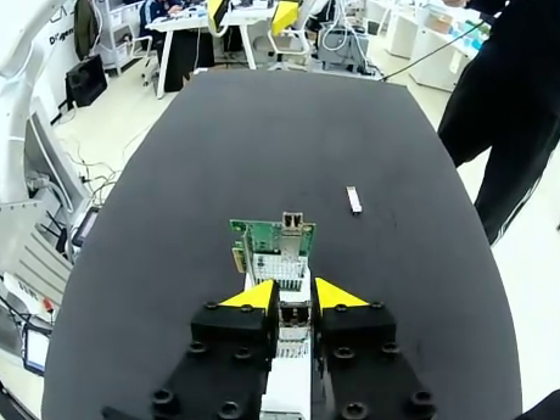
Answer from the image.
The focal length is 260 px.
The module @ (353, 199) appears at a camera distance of 39cm.
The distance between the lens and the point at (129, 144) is 172cm.
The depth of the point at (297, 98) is 59cm.
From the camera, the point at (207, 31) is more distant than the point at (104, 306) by 159cm.
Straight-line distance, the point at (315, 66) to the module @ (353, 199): 243cm.
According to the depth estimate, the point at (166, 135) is 51cm from the camera.
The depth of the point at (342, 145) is 48cm.
